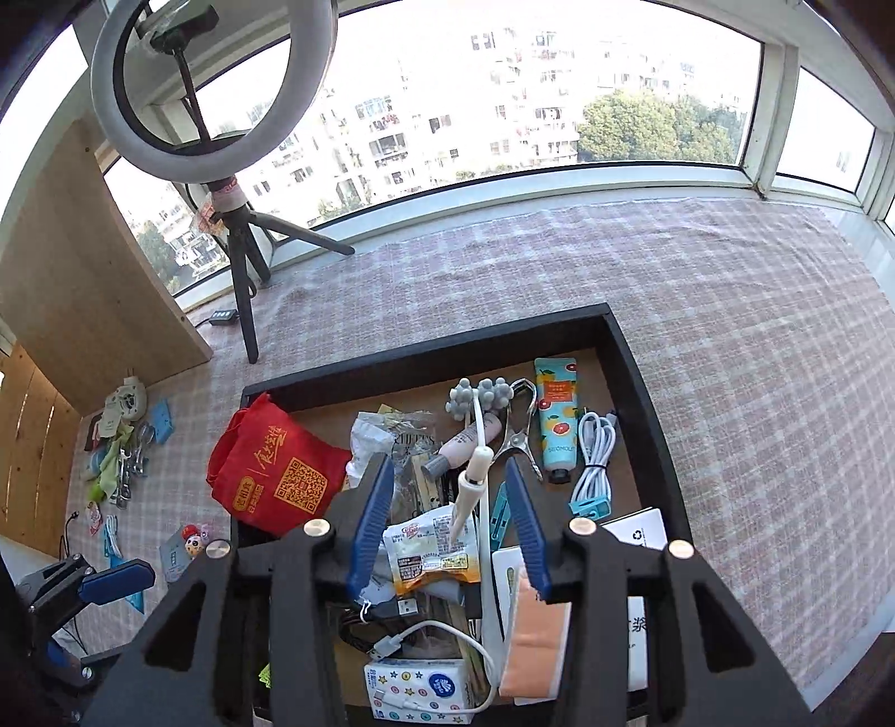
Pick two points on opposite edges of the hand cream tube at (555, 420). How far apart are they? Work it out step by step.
True size ≈ 2.9 cm
Endpoints: (539, 421), (576, 420)
Size in the image = √((576 - 539)² + (421 - 420)²) = 37 px
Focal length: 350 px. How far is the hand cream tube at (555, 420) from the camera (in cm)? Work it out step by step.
Depth = focal length × true size / size in the image = 350 × 2.9 / 37 = 27.4 cm
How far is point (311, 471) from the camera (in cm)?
25.5
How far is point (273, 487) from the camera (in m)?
0.231
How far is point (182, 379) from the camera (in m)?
0.403
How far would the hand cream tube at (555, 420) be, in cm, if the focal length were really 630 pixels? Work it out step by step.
Depth = focal length × true size / size in the image = 630 × 2.9 / 37 = 49.4 cm
